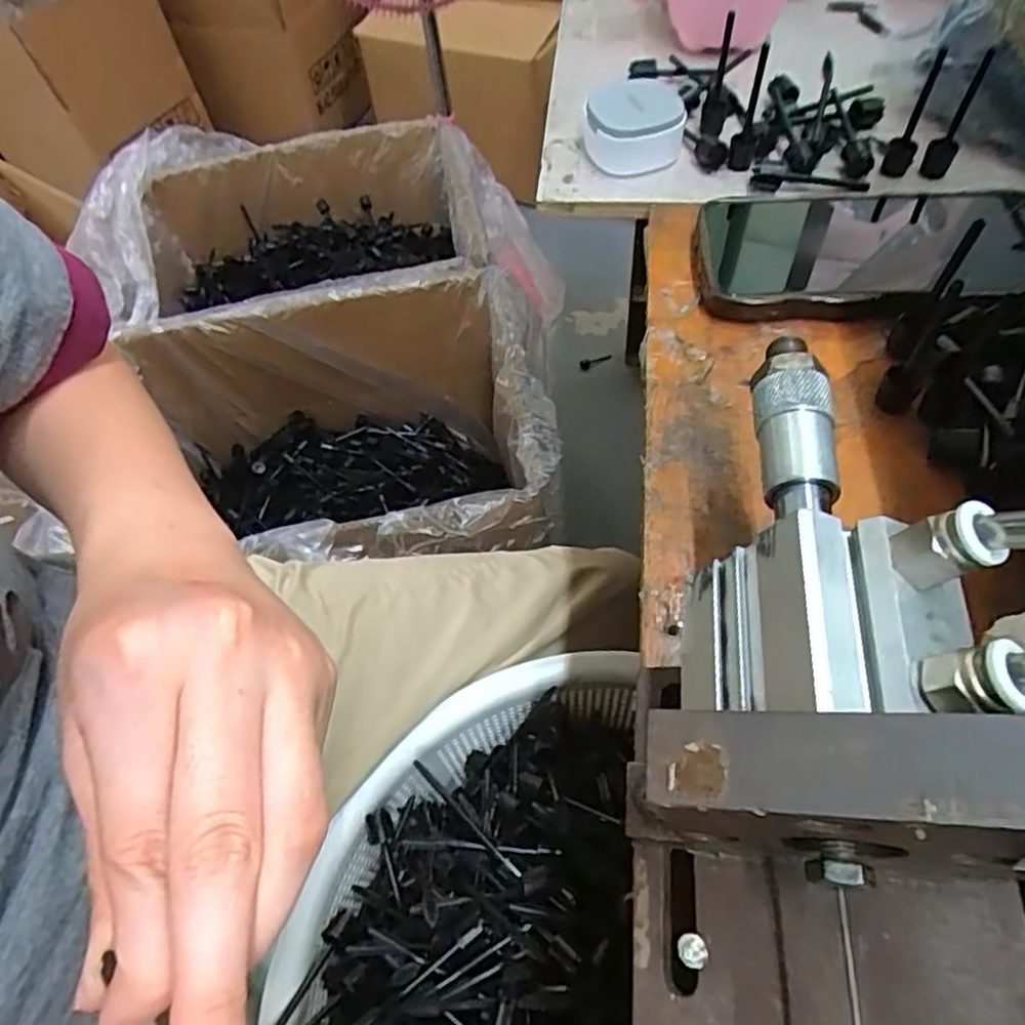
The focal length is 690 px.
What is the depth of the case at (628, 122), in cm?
40.3
